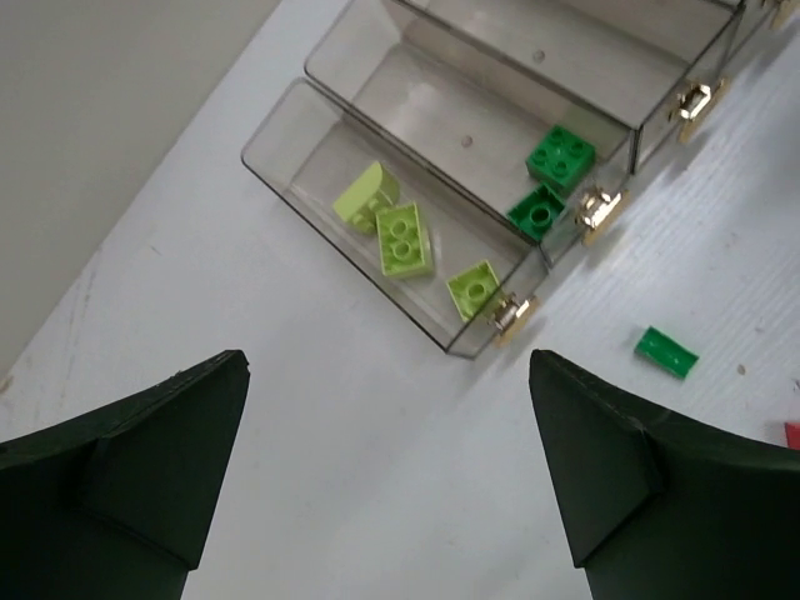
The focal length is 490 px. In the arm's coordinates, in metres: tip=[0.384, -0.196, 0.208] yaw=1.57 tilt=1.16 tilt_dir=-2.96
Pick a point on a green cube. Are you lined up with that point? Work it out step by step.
Green cube: at (470, 288)
Spot straight below the gripper: (508, 394)
Offset right in the image ≈ -0.016 m
Offset up in the image ≈ 0.068 m
Image right, in the arm's axes = (cos(yaw), sin(yaw)) = (cos(1.57), sin(1.57)) = (0.001, 1.000)
Image up, in the arm's axes = (-sin(yaw), cos(yaw)) = (-1.000, 0.001)
Move = offset right × image right + offset up × image up = -0.016 × (0.001, 1.000) + 0.068 × (-1.000, 0.001) = (-0.068, -0.016) m
Target = tip + move = (0.384, -0.196) + (-0.068, -0.016) = (0.316, -0.212) m
Distance to move = √((-0.068)² + (-0.016)²) = 0.070 m
Lined up (within 0.02 m)? 0.070 ≥ 0.02, so no
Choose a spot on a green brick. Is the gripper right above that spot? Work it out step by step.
Green brick: at (563, 159)
Spot straight below the gripper: (508, 394)
Offset right in the image ≈ 0.049 m
Offset up in the image ≈ 0.146 m
Image right, in the arm's axes = (cos(yaw), sin(yaw)) = (cos(1.57), sin(1.57)) = (0.001, 1.000)
Image up, in the arm's axes = (-sin(yaw), cos(yaw)) = (-1.000, 0.001)
Move = offset right × image right + offset up × image up = 0.049 × (0.001, 1.000) + 0.146 × (-1.000, 0.001) = (-0.146, 0.049) m
Target = tip + move = (0.384, -0.196) + (-0.146, 0.049) = (0.238, -0.147) m
Distance to move = √((-0.146)² + 0.049²) = 0.154 m
Lined up (within 0.02 m)? 0.154 ≥ 0.02, so no
